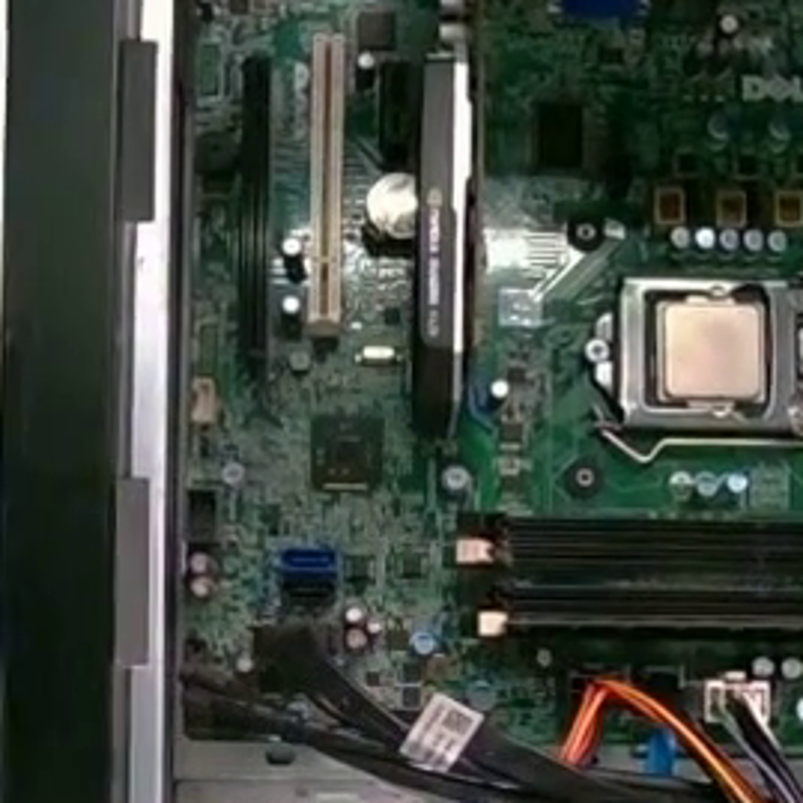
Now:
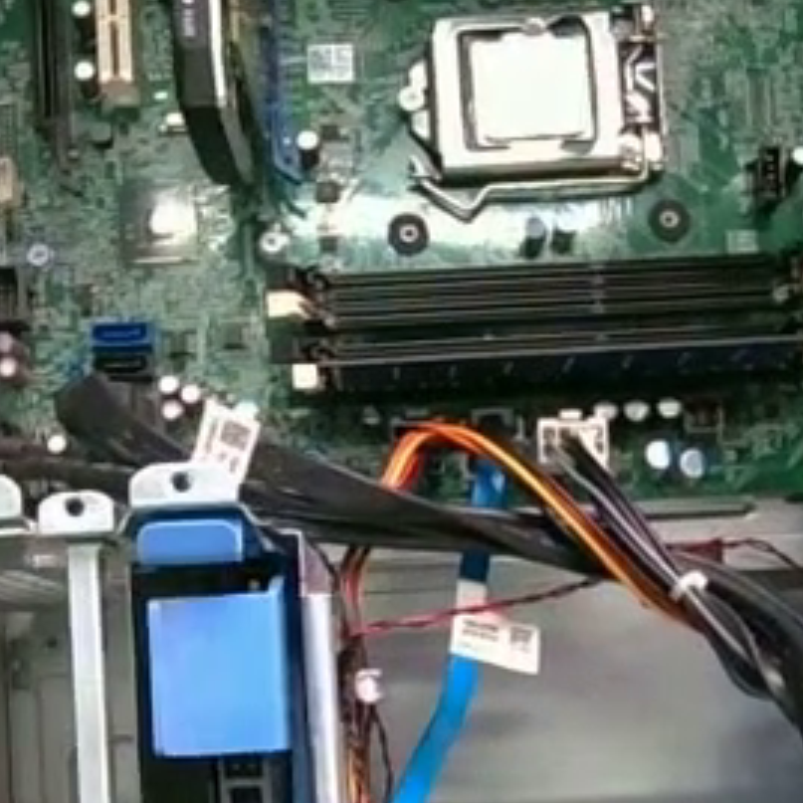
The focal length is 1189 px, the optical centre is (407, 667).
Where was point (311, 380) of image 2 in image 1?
[497, 628]
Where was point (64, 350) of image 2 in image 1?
[250, 567]
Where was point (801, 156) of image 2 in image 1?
out of view
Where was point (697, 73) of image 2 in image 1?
out of view
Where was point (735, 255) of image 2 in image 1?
out of view
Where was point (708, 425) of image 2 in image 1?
out of view
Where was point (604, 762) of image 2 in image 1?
out of view
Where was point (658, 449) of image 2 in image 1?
out of view
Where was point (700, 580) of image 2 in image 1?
out of view
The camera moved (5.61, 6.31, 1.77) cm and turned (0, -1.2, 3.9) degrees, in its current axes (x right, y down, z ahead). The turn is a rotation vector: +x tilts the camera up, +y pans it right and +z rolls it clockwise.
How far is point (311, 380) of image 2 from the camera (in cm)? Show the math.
Match in image 1: (497, 628)
Lens distortion: small
Corrected for the turn = (497, 628) rotated by (0, 1.2, -3.9) degrees = (519, 621)
Shift in y = 621 - 380 = 241 px
Pixels from centre = 621 - 667 = -46 px
Depth = (focal length × move down - pixels from centre × move ahead) / shift = (1189 × 6.31 - (-46) × 1.77) / 241 = (7502.59 - (-81.42)) / 241 = 7584.01 / 241 = 31.5 cm
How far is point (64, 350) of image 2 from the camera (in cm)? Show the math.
Match in image 1: (250, 567)
Lens distortion: small
Corrected for the turn = (250, 567) rotated by (0, 1.2, -3.9) degrees = (269, 577)
Shift in y = 577 - 350 = 227 px
Pixels from centre = 577 - 667 = -90 px
Depth = (focal length × move down - pixels from centre × move ahead) / shift = (1189 × 6.31 - (-90) × 1.77) / 227 = (7502.59 - (-159.3)) / 227 = 7661.89 / 227 = 33.8 cm
